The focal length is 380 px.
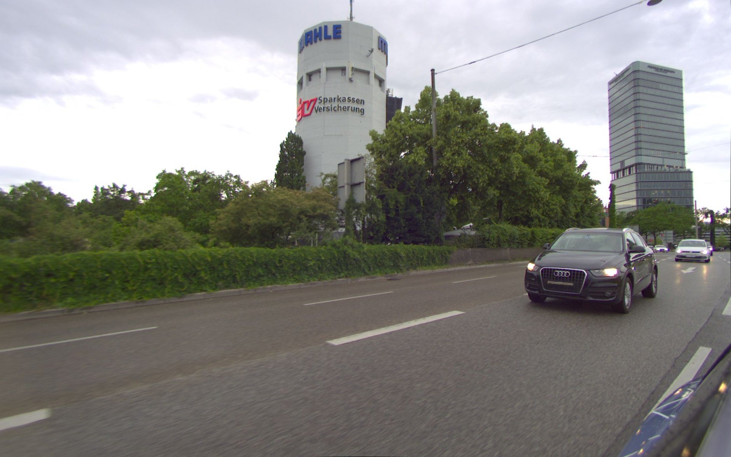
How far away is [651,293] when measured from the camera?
8848mm

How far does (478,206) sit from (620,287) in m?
20.2

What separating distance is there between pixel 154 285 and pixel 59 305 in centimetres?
196

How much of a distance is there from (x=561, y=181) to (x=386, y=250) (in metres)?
29.7

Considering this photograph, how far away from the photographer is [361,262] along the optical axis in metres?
14.6

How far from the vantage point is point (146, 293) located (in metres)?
9.51

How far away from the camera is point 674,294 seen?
8.91 meters

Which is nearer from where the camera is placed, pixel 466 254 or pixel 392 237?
pixel 392 237

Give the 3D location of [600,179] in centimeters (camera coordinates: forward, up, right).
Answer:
(4313, 496, 2733)

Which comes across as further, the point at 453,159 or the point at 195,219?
the point at 195,219

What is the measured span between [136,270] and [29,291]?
2.07 m

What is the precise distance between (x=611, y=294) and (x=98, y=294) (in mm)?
10929

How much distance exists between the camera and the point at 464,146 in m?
21.6

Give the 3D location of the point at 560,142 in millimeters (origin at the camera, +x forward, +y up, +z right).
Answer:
(46534, 9696, 24569)

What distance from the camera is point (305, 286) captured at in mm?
12047

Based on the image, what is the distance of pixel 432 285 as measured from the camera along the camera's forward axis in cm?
1117

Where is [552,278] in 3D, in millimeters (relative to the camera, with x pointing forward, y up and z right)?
(7326, -1023, 3722)

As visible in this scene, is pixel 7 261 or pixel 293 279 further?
pixel 293 279

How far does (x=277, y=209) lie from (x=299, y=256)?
8.42ft

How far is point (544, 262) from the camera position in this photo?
752 centimetres

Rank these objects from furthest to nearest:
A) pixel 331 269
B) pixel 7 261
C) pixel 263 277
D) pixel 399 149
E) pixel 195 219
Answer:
pixel 195 219 > pixel 399 149 > pixel 331 269 > pixel 263 277 > pixel 7 261

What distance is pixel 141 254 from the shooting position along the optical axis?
387 inches

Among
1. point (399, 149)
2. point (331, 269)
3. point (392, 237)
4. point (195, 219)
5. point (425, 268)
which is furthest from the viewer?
point (195, 219)
